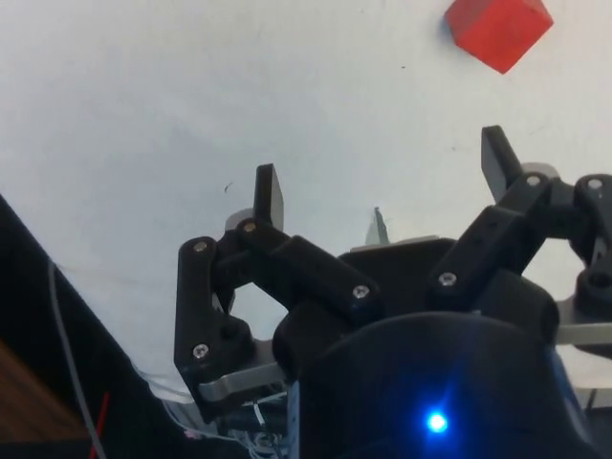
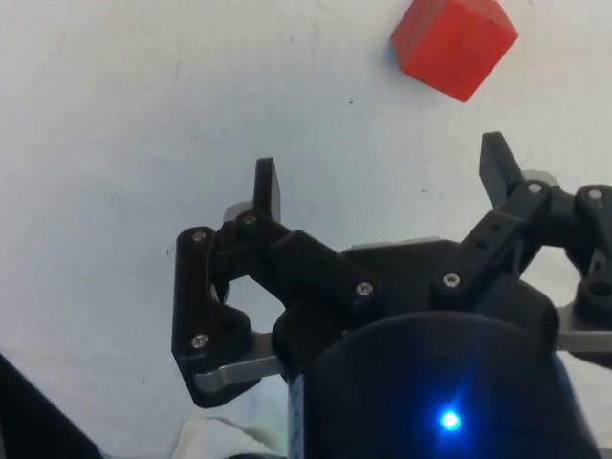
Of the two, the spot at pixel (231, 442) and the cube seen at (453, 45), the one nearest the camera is the cube seen at (453, 45).
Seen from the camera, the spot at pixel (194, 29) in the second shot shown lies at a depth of 14.9 inches.
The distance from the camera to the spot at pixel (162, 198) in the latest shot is 18.7 inches.
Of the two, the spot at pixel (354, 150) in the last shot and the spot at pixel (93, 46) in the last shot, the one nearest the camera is the spot at pixel (93, 46) in the last shot.
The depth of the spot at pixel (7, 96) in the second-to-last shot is 20.2 inches.
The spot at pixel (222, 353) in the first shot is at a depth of 5.6 inches.
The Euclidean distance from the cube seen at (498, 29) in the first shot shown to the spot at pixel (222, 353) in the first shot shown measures 13.9 inches.
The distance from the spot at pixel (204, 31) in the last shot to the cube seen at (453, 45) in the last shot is 6.2 inches.
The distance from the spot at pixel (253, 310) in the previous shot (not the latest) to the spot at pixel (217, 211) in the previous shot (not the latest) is 7.0 inches.
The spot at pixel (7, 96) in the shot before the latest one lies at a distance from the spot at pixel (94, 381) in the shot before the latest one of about 30.5 inches.
